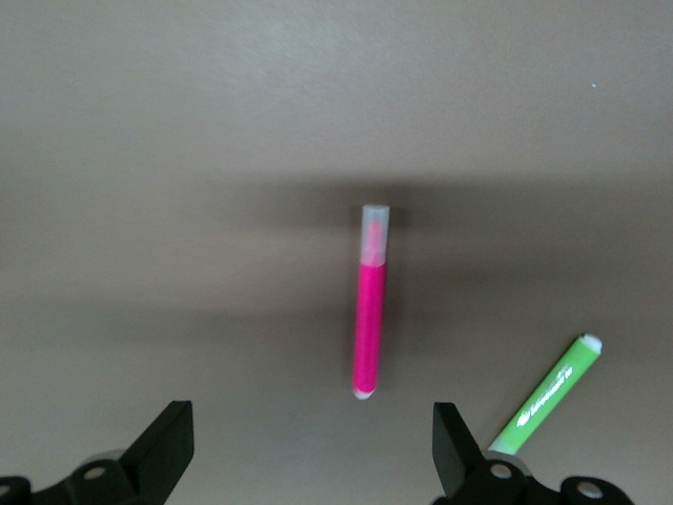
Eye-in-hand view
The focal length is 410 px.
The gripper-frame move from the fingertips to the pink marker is 0.03 m right, 0.02 m up and 0.10 m forward.
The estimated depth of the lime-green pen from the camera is 0.27 m.
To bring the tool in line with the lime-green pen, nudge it right.
